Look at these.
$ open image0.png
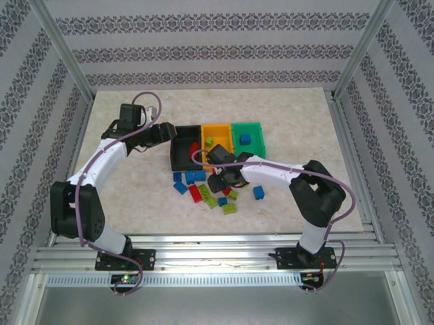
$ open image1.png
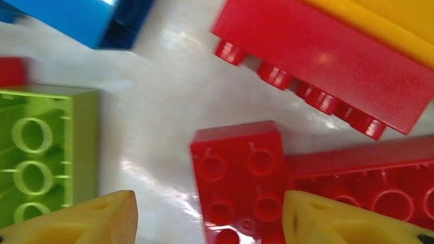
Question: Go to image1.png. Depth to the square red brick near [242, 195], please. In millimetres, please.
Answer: 102

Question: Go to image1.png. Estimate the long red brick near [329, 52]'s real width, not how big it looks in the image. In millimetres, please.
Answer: 24

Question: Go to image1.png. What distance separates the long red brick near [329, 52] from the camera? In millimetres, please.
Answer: 83

